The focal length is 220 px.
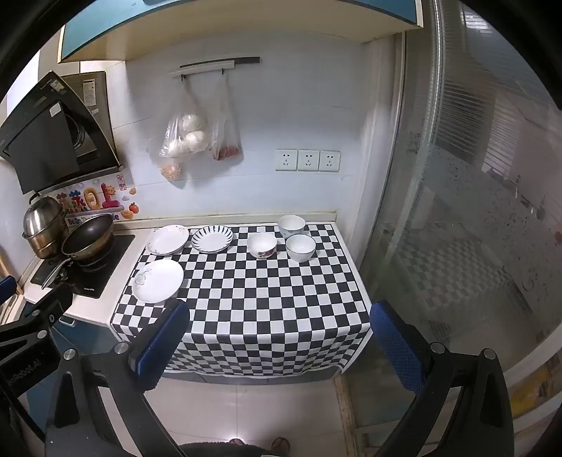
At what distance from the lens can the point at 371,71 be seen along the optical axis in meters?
0.61

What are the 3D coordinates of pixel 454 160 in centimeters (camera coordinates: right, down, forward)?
(47.5, -21.4, 42.1)

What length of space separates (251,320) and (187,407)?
0.95 m

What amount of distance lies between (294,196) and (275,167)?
0.17 metres

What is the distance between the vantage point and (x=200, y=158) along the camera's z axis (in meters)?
0.80

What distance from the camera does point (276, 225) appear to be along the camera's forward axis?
1010 millimetres

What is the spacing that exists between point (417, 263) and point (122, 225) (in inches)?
53.49

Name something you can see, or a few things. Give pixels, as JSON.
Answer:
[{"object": "glass partition", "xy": [474, 210]}]

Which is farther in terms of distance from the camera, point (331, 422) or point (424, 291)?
point (331, 422)

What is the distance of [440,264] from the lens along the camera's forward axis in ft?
1.65

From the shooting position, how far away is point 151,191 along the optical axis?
871 millimetres

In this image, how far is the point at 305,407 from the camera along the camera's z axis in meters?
0.99

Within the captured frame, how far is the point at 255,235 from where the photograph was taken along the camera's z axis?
0.93 meters

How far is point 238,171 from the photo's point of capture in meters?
0.86

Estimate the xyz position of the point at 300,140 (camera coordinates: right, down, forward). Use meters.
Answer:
(0.080, -0.393, 0.795)

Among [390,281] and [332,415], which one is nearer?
[390,281]

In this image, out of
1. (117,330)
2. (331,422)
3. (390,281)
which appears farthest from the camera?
(331,422)

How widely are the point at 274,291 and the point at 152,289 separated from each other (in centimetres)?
44.9
